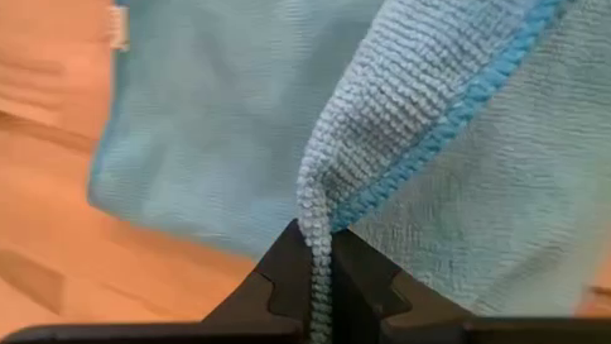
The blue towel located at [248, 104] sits 20.1 centimetres from the camera.
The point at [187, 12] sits 20.7 centimetres from the camera.
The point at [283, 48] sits 19.2 centimetres from the camera.
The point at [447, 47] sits 10.0 centimetres from the camera.
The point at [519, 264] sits 17.2 centimetres from the camera.
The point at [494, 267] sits 17.3 centimetres from the camera.
